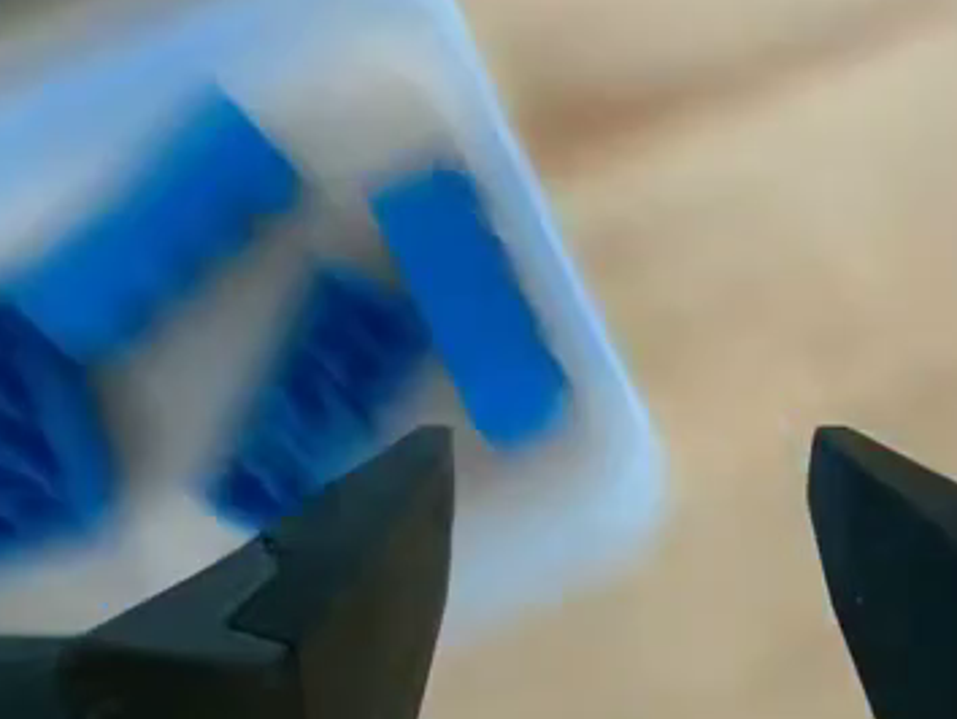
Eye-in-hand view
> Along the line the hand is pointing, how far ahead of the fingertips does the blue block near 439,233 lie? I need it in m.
0.090 m
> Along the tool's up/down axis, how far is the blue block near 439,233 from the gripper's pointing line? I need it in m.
Up by 0.007 m
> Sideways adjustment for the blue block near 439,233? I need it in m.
Left by 0.039 m
